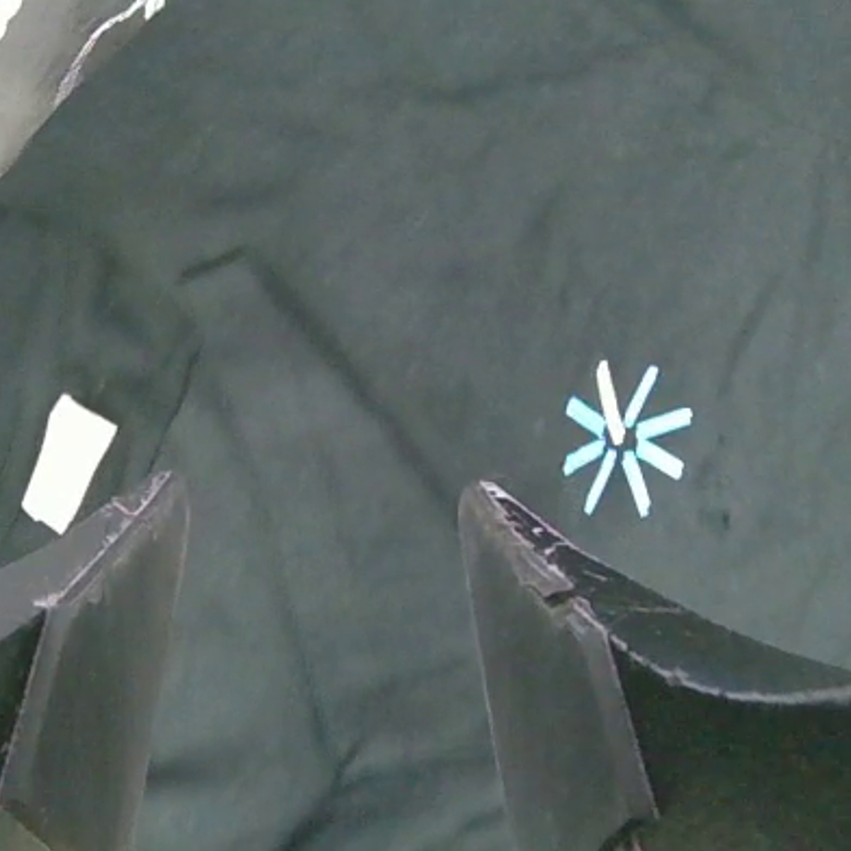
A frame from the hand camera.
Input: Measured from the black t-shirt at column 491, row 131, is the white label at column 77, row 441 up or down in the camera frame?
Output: down
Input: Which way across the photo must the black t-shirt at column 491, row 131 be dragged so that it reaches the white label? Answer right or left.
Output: left
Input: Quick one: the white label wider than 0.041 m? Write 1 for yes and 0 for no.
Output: 0
